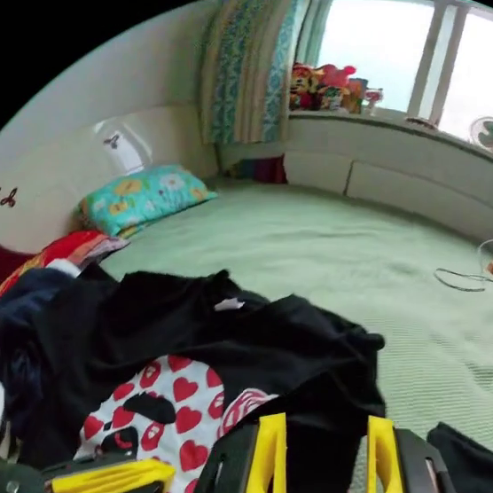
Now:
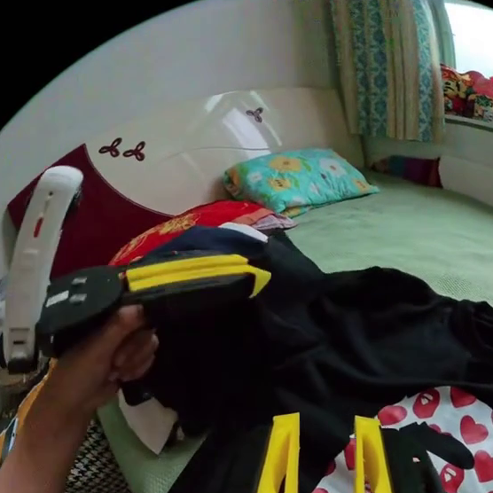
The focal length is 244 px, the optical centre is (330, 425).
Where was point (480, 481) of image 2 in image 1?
[177, 433]
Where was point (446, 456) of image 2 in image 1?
[154, 415]
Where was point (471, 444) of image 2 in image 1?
[179, 402]
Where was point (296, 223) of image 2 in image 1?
[129, 242]
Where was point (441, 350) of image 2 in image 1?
[177, 327]
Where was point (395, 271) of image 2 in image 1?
[137, 273]
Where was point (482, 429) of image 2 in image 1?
[194, 386]
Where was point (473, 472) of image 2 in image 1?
[173, 425]
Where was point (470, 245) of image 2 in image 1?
[275, 228]
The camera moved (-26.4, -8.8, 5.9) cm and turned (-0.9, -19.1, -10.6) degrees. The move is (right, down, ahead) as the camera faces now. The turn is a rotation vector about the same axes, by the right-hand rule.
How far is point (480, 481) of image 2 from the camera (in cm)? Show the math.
Same point in image 1: (177, 433)
Lens distortion: too large to triangulate
Depth ≈ 25.3 cm
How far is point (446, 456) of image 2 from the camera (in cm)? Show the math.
Same point in image 1: (154, 415)
Lens distortion: too large to triangulate
Depth ≈ 27.4 cm
